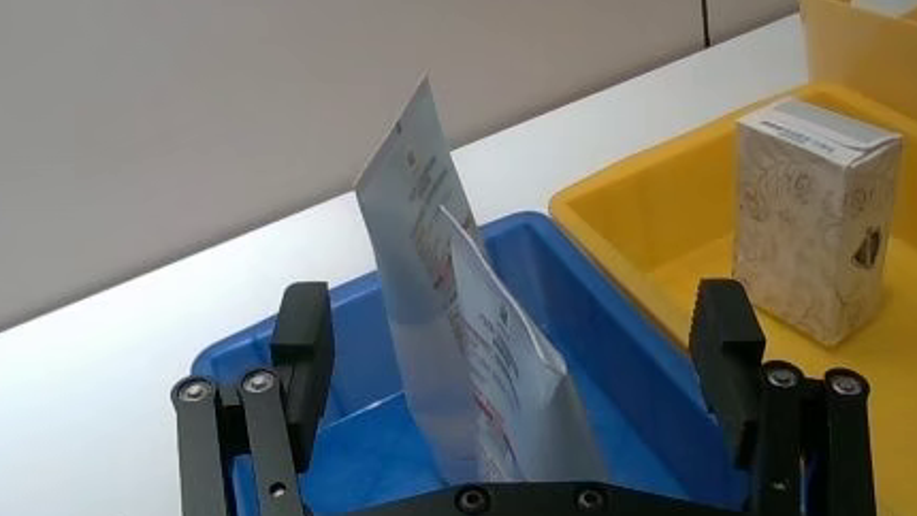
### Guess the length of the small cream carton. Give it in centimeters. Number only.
10.3

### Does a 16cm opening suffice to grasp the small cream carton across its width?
yes

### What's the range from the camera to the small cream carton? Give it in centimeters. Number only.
35.5

